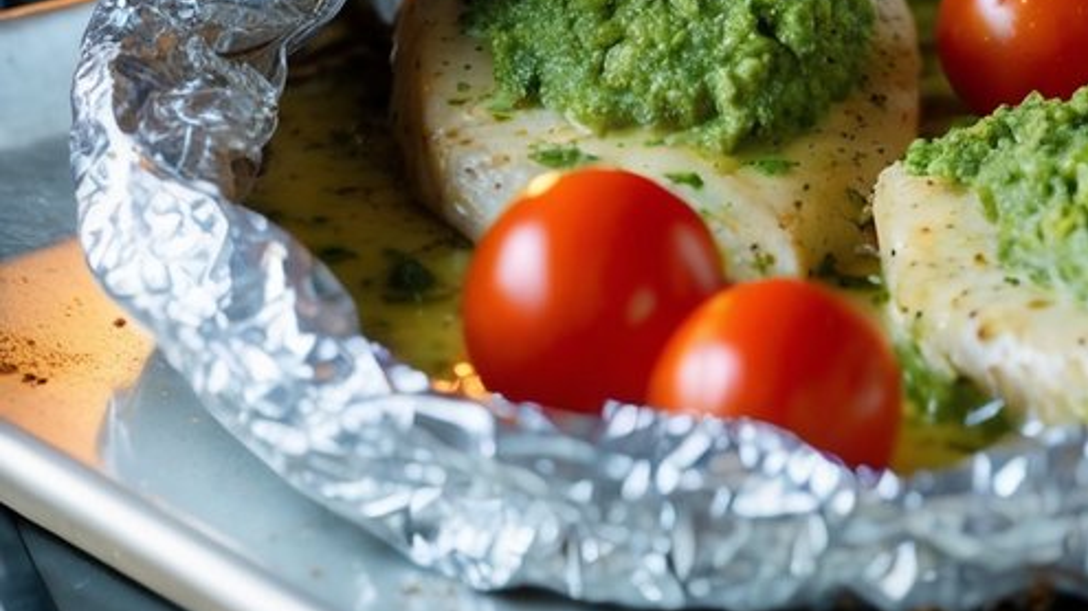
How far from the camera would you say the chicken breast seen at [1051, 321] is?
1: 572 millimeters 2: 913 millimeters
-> 2
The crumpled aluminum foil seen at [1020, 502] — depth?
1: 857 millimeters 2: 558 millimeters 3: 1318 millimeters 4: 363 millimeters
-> 1
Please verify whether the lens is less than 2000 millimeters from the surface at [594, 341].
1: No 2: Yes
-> 2
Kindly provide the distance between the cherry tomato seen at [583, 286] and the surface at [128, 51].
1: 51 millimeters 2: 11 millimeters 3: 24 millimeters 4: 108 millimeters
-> 4
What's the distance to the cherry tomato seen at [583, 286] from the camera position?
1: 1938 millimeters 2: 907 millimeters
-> 2
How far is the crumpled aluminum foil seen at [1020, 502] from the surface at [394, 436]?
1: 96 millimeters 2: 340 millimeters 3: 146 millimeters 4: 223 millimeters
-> 1
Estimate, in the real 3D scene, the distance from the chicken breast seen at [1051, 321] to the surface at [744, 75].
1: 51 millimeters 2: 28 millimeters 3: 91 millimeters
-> 3
